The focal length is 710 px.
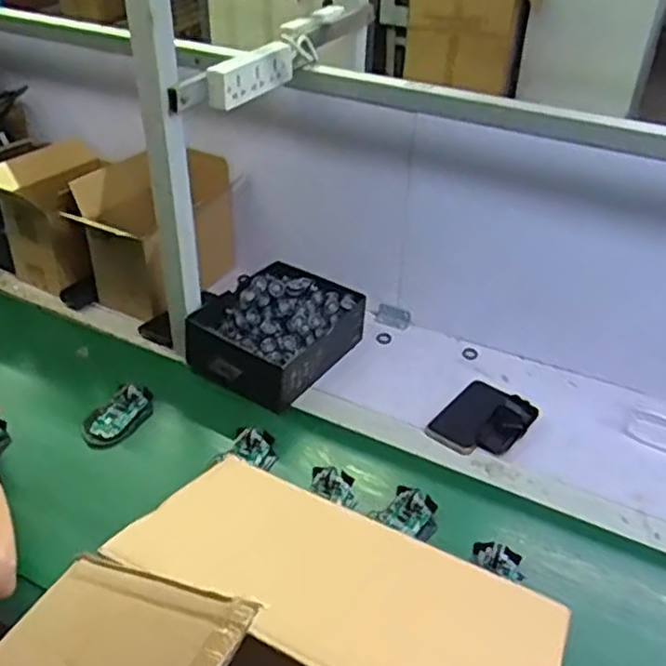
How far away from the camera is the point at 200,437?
0.990 metres

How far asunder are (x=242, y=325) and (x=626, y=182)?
59.0 cm

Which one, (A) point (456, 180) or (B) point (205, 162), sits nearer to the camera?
(A) point (456, 180)

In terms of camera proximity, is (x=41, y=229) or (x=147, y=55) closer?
(x=147, y=55)

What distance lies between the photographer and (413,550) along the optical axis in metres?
0.622

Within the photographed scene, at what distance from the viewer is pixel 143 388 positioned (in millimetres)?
1042

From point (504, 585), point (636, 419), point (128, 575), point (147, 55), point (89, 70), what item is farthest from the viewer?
point (89, 70)

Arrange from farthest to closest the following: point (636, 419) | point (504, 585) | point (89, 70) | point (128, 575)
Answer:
point (89, 70), point (636, 419), point (504, 585), point (128, 575)

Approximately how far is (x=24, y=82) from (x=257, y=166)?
51.2 cm

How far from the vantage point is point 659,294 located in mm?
1012

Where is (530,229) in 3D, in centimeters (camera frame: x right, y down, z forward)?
(29.7, -15.6, 106.1)

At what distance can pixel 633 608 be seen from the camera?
79.4 centimetres

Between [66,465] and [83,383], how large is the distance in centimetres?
16.4

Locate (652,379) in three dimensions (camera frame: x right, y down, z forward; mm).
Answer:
(502, 74, 1110)

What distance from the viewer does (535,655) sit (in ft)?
1.819

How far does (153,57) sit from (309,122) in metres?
0.325

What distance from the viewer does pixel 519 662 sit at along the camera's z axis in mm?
555

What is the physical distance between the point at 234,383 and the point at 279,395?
71 mm

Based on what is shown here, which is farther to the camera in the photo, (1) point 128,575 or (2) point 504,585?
(2) point 504,585

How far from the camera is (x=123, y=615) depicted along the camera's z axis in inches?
18.33

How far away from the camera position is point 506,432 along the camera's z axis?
97.8cm

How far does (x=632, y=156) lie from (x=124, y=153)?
3.074ft

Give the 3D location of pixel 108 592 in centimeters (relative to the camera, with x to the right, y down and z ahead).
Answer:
(-15.5, 17.9, 48.9)
